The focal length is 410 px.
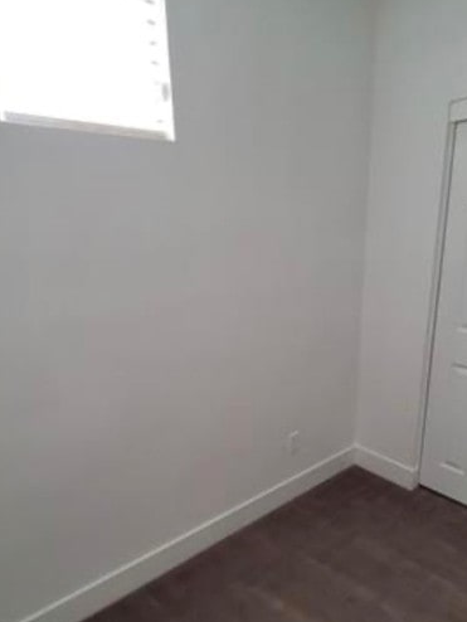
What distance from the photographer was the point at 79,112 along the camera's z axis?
5.04 feet

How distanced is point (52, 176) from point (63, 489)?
3.63ft

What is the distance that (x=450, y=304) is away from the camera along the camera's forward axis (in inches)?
82.2

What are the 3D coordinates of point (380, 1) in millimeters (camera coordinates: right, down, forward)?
(787, -1612, 2202)

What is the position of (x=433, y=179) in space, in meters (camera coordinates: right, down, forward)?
(1.04, -0.67, 2.06)

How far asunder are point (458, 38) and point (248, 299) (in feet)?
5.14

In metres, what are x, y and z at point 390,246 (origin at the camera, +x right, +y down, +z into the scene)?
(0.91, -0.36, 2.30)

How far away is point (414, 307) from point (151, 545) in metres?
1.77

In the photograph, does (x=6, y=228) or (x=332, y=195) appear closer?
(x=6, y=228)

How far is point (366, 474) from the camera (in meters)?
2.52

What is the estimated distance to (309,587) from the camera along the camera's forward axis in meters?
1.71

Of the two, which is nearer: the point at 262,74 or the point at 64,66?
the point at 64,66

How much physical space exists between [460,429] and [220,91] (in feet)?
6.68

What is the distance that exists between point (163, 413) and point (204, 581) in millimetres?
787

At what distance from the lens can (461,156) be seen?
1979 millimetres

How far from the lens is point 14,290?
143cm

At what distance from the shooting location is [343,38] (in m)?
2.11

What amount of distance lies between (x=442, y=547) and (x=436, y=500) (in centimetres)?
39

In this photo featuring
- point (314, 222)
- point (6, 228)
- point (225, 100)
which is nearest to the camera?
point (6, 228)

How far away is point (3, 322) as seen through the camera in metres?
1.42

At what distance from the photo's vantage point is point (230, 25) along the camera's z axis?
1757 mm

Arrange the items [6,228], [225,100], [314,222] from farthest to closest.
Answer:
[314,222] > [225,100] > [6,228]

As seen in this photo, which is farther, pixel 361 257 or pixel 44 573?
pixel 361 257
